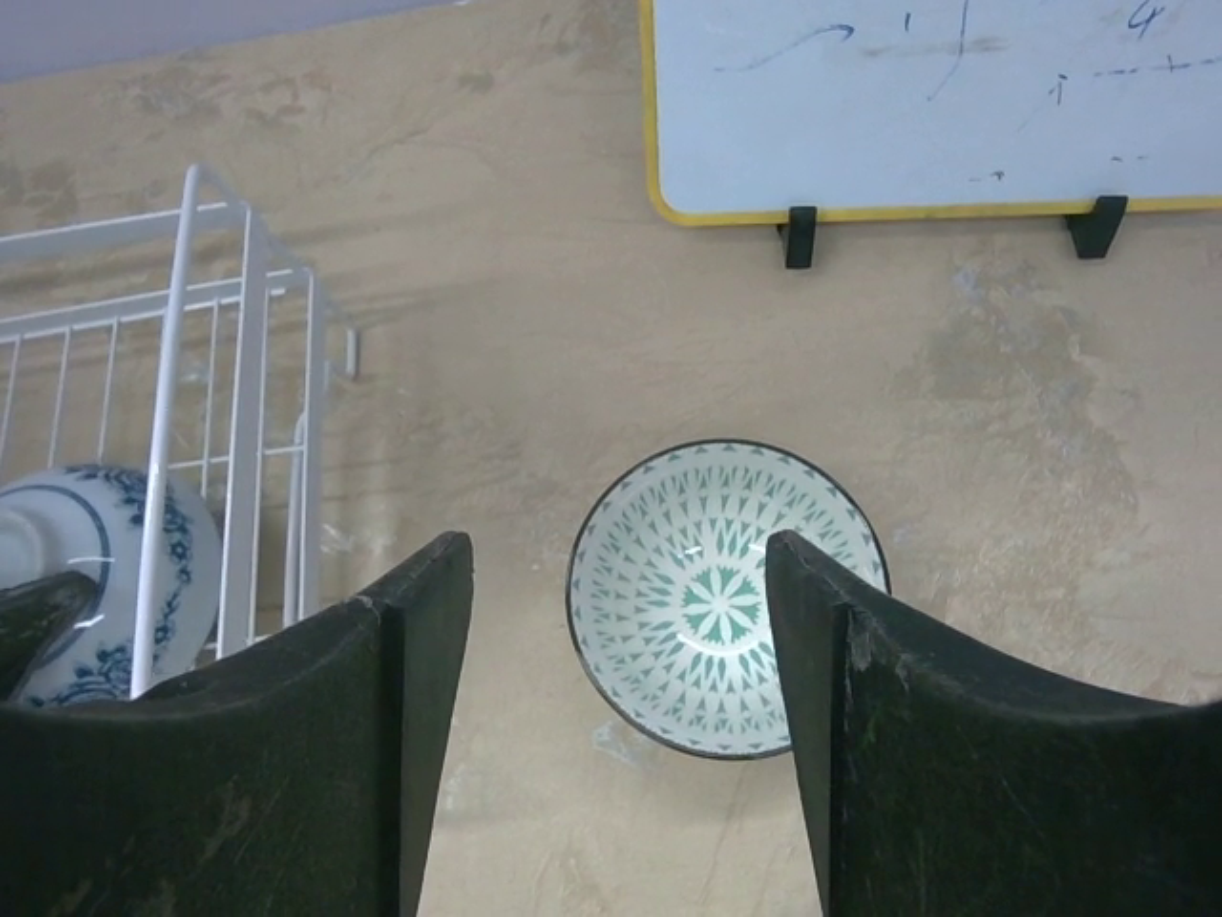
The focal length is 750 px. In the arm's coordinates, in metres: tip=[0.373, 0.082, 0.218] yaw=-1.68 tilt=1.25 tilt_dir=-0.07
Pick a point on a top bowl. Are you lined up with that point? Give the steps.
Top bowl: pixel (669, 610)
Spot straight below the gripper: (667, 647)
Error right in the picture ~ 0.001 m
Error up in the picture ~ 0.015 m
Picture right, in the arm's axes = (cos(yaw), sin(yaw)) = (cos(-1.68), sin(-1.68)) = (-0.109, -0.994)
Picture up, in the arm's axes = (-sin(yaw), cos(yaw)) = (0.994, -0.109)
Move = error right * picture right + error up * picture up = 0.001 * (-0.109, -0.994) + 0.015 * (0.994, -0.109) = (0.015, -0.003) m
Target = tip + move = (0.373, 0.082) + (0.015, -0.003) = (0.388, 0.079) m
Length of the move = sqrt(0.015**2 + (-0.003)**2) = 0.015 m
Lined up (within 0.02 m)? 0.015 < 0.02, so yes
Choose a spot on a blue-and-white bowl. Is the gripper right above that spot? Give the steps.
Blue-and-white bowl: pixel (73, 516)
Spot straight below the gripper: (667, 647)
Error right in the picture ~ -0.227 m
Error up in the picture ~ 0.045 m
Picture right, in the arm's axes = (cos(yaw), sin(yaw)) = (cos(-1.68), sin(-1.68)) = (-0.109, -0.994)
Picture up, in the arm's axes = (-sin(yaw), cos(yaw)) = (0.994, -0.109)
Move = error right * picture right + error up * picture up = -0.227 * (-0.109, -0.994) + 0.045 * (0.994, -0.109) = (0.069, 0.221) m
Target = tip + move = (0.373, 0.082) + (0.069, 0.221) = (0.442, 0.303) m
Length of the move = sqrt(0.069**2 + 0.221**2) = 0.232 m
Lined up (within 0.02 m)? 0.232 >= 0.02, so no
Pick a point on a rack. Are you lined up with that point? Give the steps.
Rack: pixel (210, 339)
Spot straight below the gripper: (667, 647)
Error right in the picture ~ -0.253 m
Error up in the picture ~ 0.175 m
Picture right, in the arm's axes = (cos(yaw), sin(yaw)) = (cos(-1.68), sin(-1.68)) = (-0.109, -0.994)
Picture up, in the arm's axes = (-sin(yaw), cos(yaw)) = (0.994, -0.109)
Move = error right * picture right + error up * picture up = -0.253 * (-0.109, -0.994) + 0.175 * (0.994, -0.109) = (0.202, 0.232) m
Target = tip + move = (0.373, 0.082) + (0.202, 0.232) = (0.575, 0.314) m
Length of the move = sqrt(0.202**2 + 0.232**2) = 0.308 m
Lined up (within 0.02 m)? 0.308 >= 0.02, so no
